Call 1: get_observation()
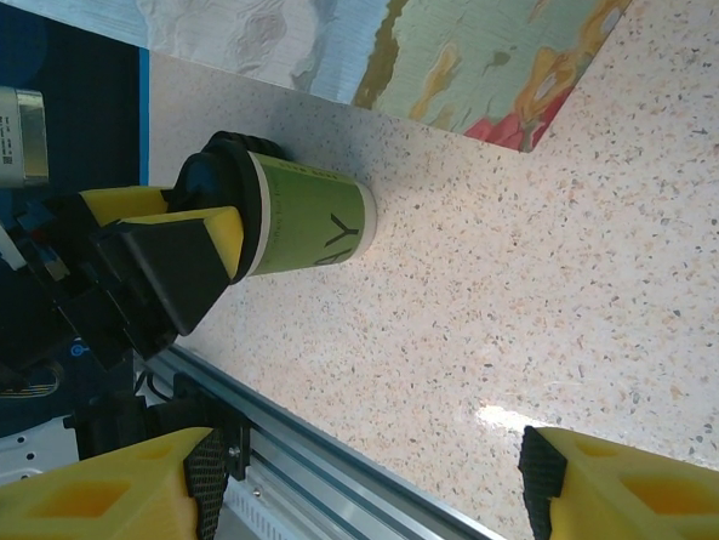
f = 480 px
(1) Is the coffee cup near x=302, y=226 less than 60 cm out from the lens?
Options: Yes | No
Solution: Yes
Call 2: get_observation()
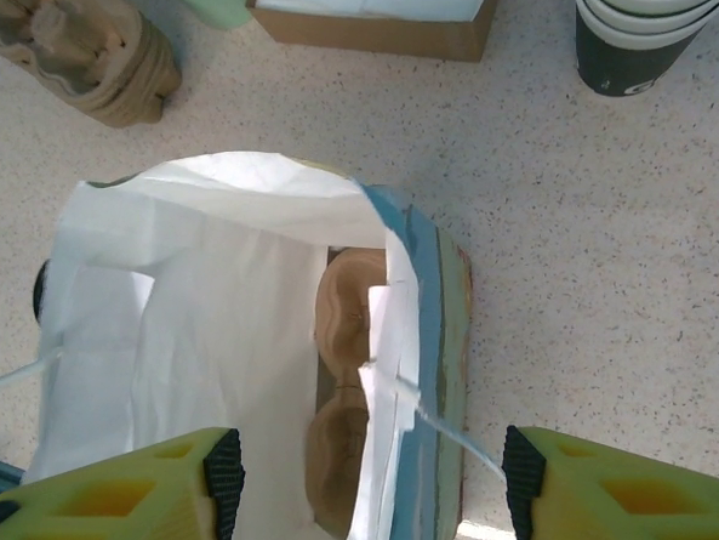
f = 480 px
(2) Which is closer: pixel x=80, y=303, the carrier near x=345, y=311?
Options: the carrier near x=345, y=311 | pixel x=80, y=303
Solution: pixel x=80, y=303
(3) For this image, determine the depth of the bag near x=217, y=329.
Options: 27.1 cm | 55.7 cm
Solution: 27.1 cm
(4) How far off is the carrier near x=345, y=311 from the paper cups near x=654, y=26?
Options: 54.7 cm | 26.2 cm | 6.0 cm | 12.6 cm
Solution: 26.2 cm
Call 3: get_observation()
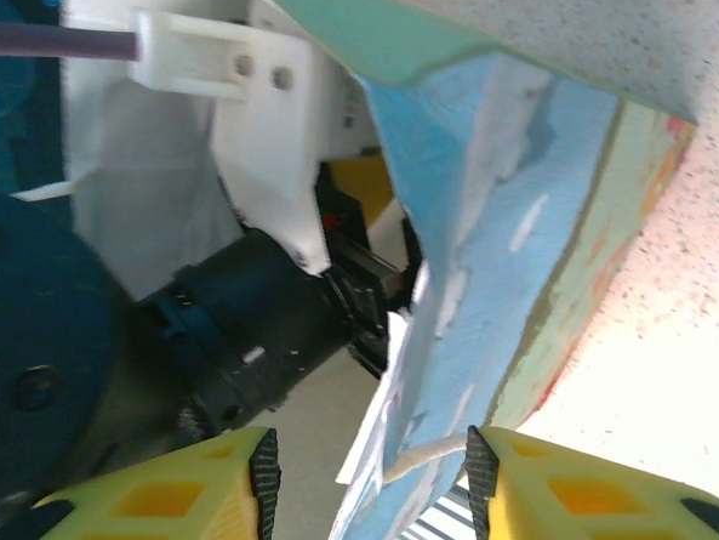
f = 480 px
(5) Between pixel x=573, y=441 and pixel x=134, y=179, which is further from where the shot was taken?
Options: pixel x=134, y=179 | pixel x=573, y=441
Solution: pixel x=573, y=441
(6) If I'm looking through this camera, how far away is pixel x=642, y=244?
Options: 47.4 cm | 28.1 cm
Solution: 28.1 cm
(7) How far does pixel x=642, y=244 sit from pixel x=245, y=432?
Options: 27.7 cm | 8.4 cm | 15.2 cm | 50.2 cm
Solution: 27.7 cm
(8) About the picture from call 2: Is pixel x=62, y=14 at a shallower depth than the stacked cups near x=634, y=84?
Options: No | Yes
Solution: No
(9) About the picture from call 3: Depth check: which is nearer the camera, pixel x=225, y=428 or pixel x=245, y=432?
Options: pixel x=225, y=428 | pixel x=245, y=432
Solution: pixel x=245, y=432
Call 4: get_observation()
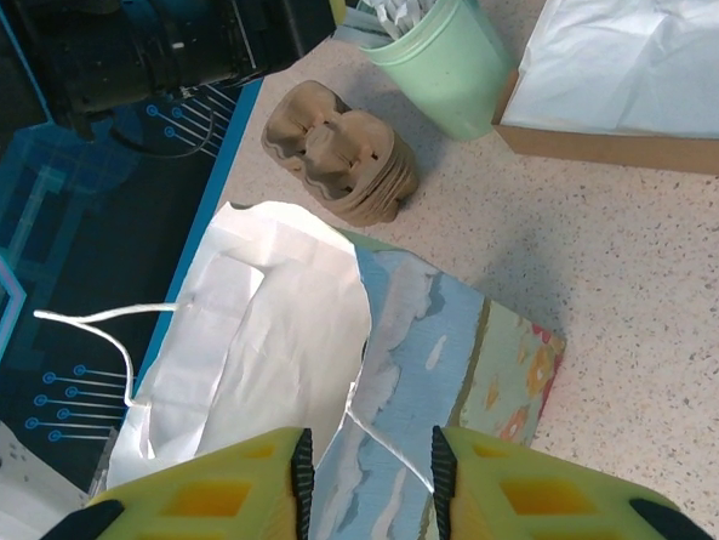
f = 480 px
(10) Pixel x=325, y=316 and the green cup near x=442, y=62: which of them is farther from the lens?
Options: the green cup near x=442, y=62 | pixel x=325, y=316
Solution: the green cup near x=442, y=62
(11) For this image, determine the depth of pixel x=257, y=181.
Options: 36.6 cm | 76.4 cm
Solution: 76.4 cm
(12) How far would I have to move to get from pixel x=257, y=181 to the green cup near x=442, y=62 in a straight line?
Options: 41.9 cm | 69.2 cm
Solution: 41.9 cm
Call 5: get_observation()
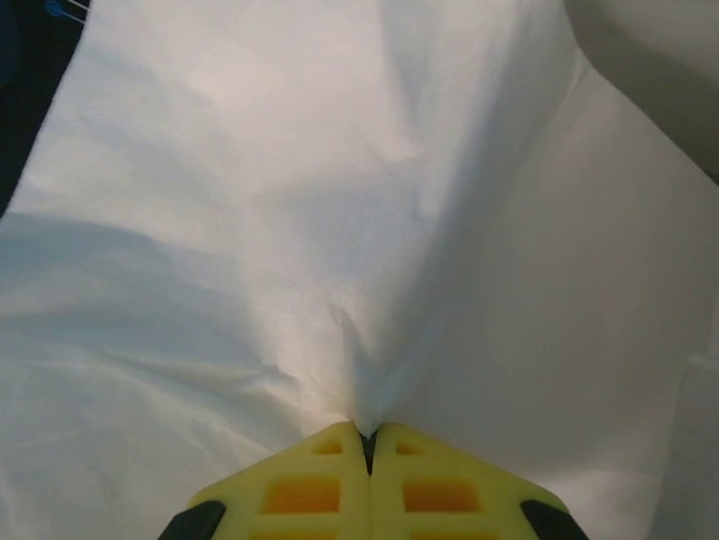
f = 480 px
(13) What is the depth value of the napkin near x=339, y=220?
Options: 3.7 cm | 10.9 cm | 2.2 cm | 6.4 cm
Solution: 10.9 cm
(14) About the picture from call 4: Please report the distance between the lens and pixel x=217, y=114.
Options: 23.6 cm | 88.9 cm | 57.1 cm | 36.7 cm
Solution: 88.9 cm
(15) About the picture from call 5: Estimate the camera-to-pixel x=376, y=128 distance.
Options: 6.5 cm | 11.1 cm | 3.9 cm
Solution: 11.1 cm
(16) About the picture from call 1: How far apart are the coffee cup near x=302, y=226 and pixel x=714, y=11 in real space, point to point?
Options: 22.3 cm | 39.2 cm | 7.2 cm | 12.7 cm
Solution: 22.3 cm
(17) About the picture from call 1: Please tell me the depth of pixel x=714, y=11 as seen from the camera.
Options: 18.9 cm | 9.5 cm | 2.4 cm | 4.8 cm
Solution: 18.9 cm
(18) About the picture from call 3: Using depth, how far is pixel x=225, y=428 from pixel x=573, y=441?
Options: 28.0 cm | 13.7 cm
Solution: 28.0 cm
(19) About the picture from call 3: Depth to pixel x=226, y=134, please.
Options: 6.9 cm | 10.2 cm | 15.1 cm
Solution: 15.1 cm
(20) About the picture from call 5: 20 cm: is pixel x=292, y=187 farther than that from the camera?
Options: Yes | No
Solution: No
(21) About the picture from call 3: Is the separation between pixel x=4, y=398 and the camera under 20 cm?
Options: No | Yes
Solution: Yes
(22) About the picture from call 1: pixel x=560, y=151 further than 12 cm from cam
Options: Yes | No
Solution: Yes
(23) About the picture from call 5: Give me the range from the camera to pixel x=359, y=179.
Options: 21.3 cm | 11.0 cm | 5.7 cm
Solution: 11.0 cm
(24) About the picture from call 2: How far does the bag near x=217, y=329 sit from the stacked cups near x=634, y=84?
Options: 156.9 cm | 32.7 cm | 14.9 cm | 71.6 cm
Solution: 32.7 cm
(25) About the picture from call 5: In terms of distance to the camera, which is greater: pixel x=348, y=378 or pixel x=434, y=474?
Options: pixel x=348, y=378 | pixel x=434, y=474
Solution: pixel x=348, y=378
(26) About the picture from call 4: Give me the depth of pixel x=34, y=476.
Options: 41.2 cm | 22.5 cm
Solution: 41.2 cm
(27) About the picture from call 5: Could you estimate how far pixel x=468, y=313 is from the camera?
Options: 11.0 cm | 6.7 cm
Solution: 11.0 cm
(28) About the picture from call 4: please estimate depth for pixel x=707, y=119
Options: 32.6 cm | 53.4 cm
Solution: 32.6 cm
